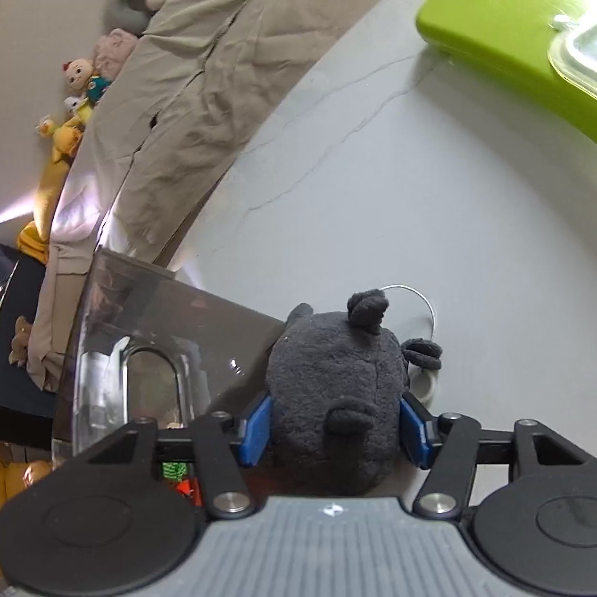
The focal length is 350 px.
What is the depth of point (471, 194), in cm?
17.8
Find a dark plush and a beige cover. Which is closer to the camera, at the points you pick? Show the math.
Dark plush: pixel (337, 369), depth ≈ 13.6 cm
Beige cover: pixel (211, 67), depth ≈ 72.8 cm
Comparison: 13.6 < 72.8
Closer to the camera: dark plush
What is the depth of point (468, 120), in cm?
18.9
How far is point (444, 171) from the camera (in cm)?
19.4
